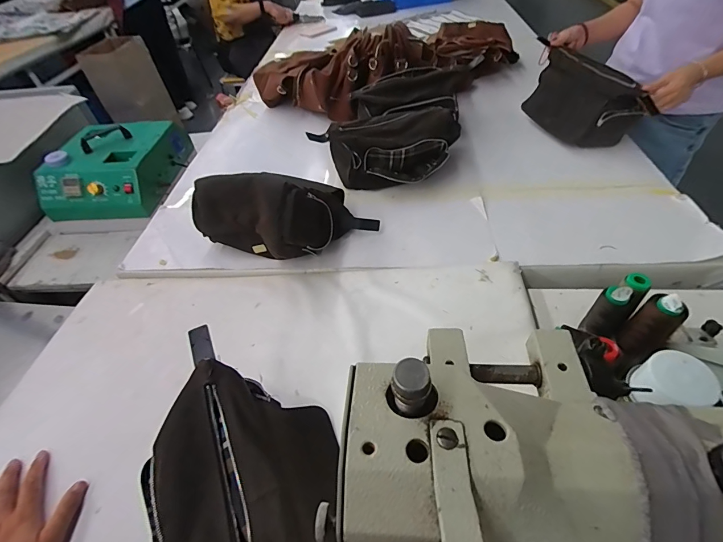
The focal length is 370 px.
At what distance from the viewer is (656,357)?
37.2 centimetres

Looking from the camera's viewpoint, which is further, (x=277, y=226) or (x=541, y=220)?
(x=541, y=220)

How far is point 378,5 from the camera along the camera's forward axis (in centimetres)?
207.0

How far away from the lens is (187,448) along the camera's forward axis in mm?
400

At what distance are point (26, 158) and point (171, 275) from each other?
0.745 metres

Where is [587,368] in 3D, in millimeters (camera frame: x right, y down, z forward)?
(127, 55, 206)

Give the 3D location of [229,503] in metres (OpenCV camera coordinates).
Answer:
(-0.132, 0.234, 0.370)

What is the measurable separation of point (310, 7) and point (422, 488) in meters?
2.880

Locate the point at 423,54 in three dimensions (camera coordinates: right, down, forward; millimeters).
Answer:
(184, -642, 1100)

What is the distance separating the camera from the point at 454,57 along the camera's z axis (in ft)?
3.862

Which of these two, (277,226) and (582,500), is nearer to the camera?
(582,500)

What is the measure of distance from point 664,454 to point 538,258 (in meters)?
0.633

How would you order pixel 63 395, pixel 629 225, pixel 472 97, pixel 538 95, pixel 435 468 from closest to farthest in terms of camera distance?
pixel 435 468
pixel 63 395
pixel 629 225
pixel 538 95
pixel 472 97

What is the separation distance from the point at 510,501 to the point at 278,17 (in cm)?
238.8

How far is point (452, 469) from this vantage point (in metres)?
0.124

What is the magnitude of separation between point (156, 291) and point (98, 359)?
0.521ft

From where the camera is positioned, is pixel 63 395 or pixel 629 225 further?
pixel 629 225

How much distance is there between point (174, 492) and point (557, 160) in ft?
3.416

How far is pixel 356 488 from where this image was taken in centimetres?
12.7

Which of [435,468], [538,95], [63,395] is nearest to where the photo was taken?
[435,468]

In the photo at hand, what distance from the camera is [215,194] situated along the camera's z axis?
717 millimetres

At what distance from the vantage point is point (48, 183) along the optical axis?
1039 mm

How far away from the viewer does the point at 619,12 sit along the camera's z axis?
1046mm
